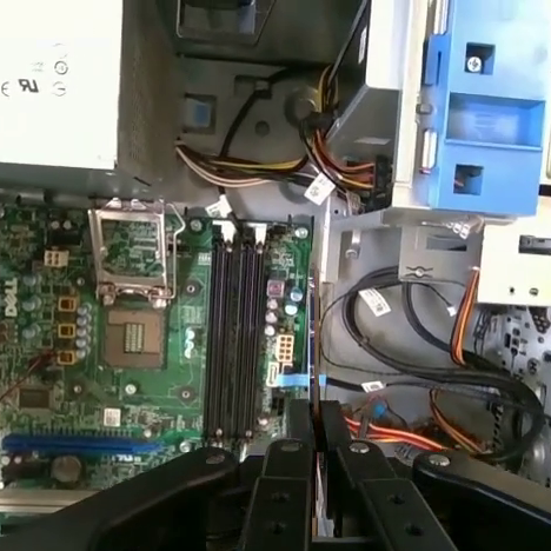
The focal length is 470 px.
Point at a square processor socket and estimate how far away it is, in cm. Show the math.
Location: (133, 332)
Endpoints: (104, 339), (164, 339)
Span in pixels = 164 - 104 = 60 px
Real span ~ 4.1 cm
Distance from the camera = focal length * real span / span in pixels = 470 * 4.1 / 60 = 32.1 cm
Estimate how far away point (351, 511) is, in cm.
10.0
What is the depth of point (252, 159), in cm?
32.2
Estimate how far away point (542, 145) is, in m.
0.169
